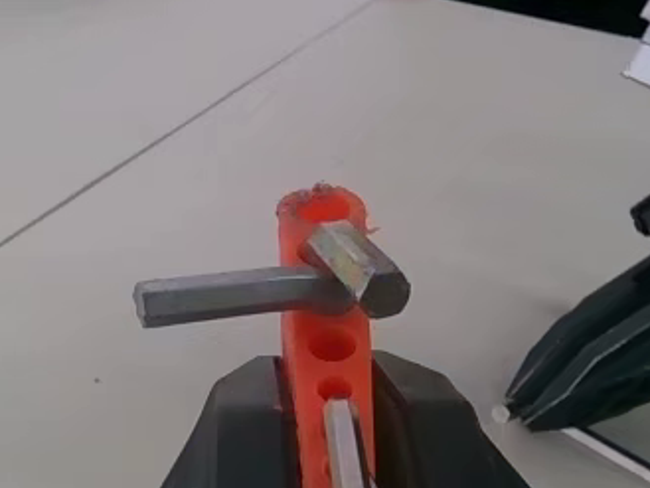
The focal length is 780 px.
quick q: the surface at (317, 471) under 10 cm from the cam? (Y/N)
Y
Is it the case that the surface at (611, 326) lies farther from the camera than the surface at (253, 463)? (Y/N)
Y
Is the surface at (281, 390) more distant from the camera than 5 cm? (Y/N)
Y
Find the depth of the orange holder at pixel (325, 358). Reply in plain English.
Along the camera's viewing axis, the orange holder at pixel (325, 358) is 8.3 cm out.
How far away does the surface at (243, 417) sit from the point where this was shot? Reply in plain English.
The distance from the camera to the surface at (243, 417) is 7.4 cm.
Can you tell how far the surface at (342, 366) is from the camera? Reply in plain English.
The surface at (342, 366) appears at a camera distance of 8.1 cm.
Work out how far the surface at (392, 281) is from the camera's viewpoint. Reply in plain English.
The surface at (392, 281) sits 7.5 cm from the camera.
